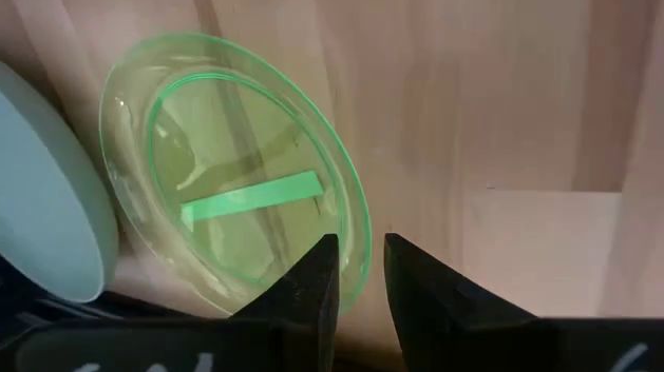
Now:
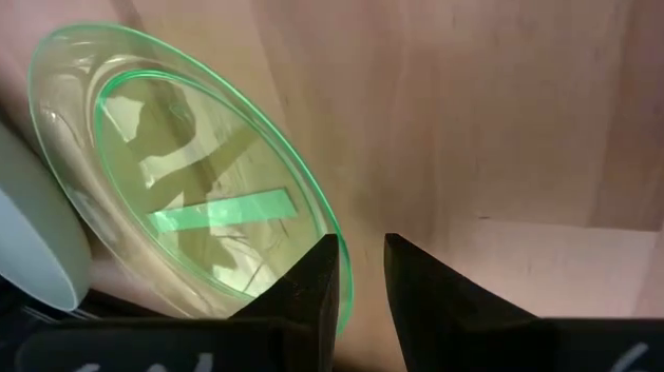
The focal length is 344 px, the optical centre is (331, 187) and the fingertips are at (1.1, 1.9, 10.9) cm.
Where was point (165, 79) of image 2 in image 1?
[227, 81]
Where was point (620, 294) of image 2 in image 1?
[592, 260]
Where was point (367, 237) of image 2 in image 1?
[391, 209]
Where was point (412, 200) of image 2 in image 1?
[432, 174]
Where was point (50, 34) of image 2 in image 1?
[136, 41]
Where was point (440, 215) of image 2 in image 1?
[455, 187]
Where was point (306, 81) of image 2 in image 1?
[355, 80]
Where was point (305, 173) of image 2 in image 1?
[339, 157]
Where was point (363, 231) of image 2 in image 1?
[388, 202]
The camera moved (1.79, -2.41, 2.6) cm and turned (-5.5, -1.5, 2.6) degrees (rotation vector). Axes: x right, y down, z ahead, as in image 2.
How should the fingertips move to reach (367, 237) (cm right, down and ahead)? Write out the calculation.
Same point in image 1: (391, 209)
Lens distortion: small
Without the rotation = (391, 209) rotated by (5.5, 1.5, -2.6) degrees = (400, 173)
Parallax in y = 173 − 237 = -64 px
Pixels from centre = 173 − 187 = -14 px
Depth = (focal length × move down − pixels from centre × move ahead) ÷ parallax = (344 × (-2.41) − (-14) × 2.6) ÷ (-64) = (-829.04 − (-36.4)) ÷ (-64) = -792.64 ÷ (-64) = 12.4 cm
Right of the camera = (x − centre x) × depth ÷ focal length = (367 − 331) × 12.4 ÷ 344 = 1.3 cm
Down from the camera = (y − centre y) × depth ÷ focal length = (237 − 187) × 12.4 ÷ 344 = 1.8 cm
Offset = (right, down, depth) − fingertips = (1.3, 1.8, 12.4) − (1.1, 1.9, 10.9) = (0.2, -0.1, 1.5) cm
Between the fingers? maybe
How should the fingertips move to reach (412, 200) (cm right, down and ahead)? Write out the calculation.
Same point in image 1: (432, 174)
Lens distortion: small
Without the rotation = (432, 174) rotated by (5.5, 1.5, -2.6) degrees = (441, 136)
Parallax in y = 136 − 200 = -64 px
Pixels from centre = 136 − 187 = -51 px
Depth = (focal length × move down − pixels from centre × move ahead) ÷ parallax = (344 × (-2.41) − (-51) × 2.6) ÷ (-64) = (-829.04 − (-132.6)) ÷ (-64) = -696.44 ÷ (-64) = 10.9 cm
Right of the camera = (x − centre x) × depth ÷ focal length = (412 − 331) × 10.9 ÷ 344 = 2.6 cm
Down from the camera = (y − centre y) × depth ÷ focal length = (200 − 187) × 10.9 ÷ 344 = 0.4 cm
Offset = (right, down, depth) − fingertips = (2.6, 0.4, 10.9) − (1.1, 1.9, 10.9) = (1.5, -1.5, 0.0) cm
Between the fingers? maybe
